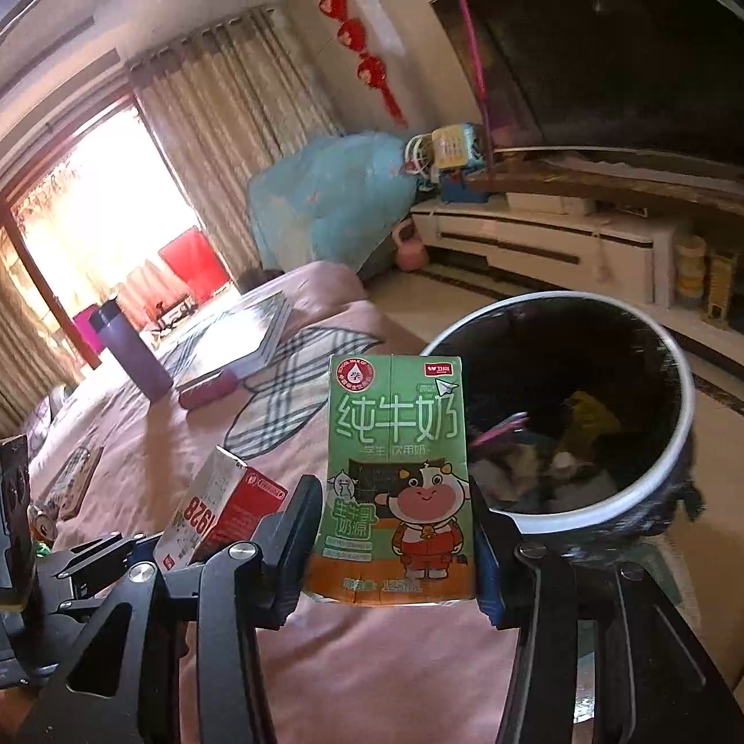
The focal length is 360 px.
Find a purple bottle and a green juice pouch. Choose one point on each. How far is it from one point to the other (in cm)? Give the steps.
Purple bottle: at (114, 329), depth ≈ 45.6 cm
Green juice pouch: at (394, 541), depth ≈ 9.4 cm
Difference in the image plane ≈ 47.1 cm
Depth difference = 45.6 − 9.4 = 36.2 cm
Straight-line distance = √(difference in the image plane² + depth difference²) = √(47.1² + 36.2²) = 59.4 cm
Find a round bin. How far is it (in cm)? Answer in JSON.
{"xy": [540, 352], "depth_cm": 29.5}
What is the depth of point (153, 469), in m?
0.373
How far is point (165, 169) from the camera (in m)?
1.774
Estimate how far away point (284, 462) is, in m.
0.288
